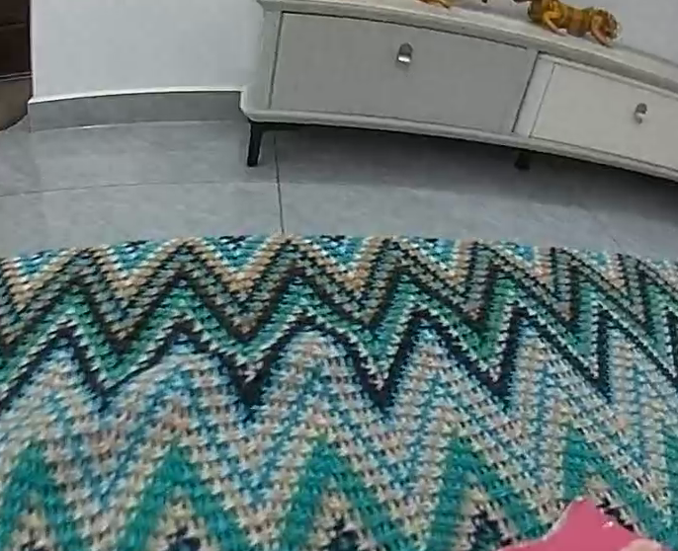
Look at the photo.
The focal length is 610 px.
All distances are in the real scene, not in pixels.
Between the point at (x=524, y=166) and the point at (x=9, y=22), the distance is 5.8 ft.
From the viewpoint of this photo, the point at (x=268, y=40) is 4.0 ft away.
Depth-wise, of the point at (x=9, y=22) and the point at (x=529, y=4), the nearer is the point at (x=529, y=4).
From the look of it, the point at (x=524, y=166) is 5.4 ft from the camera.
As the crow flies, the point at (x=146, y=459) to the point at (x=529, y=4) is 5.2 ft.
